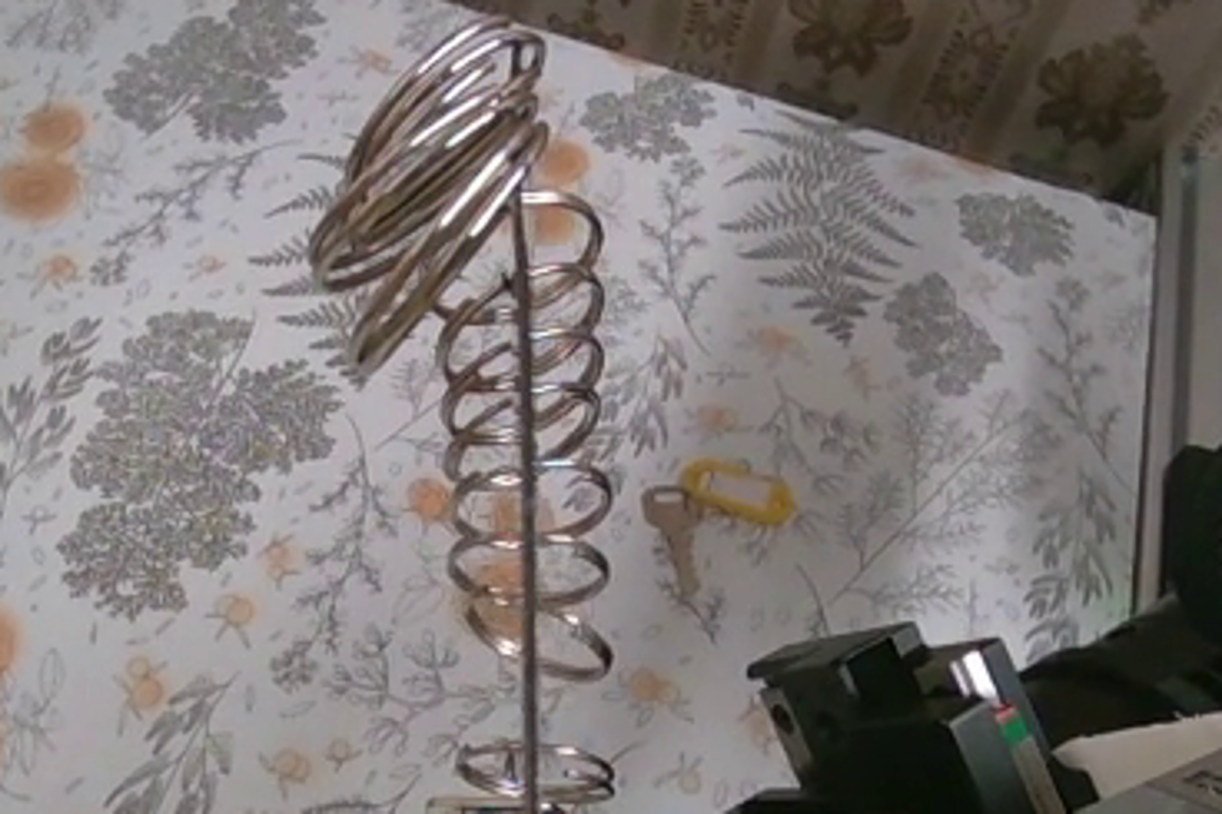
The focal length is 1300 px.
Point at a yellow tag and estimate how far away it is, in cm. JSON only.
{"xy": [735, 490], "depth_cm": 56.3}
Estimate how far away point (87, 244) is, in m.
0.598
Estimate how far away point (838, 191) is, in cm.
66.7
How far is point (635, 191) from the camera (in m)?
0.652
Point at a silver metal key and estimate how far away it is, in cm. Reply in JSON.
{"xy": [669, 506], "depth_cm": 55.7}
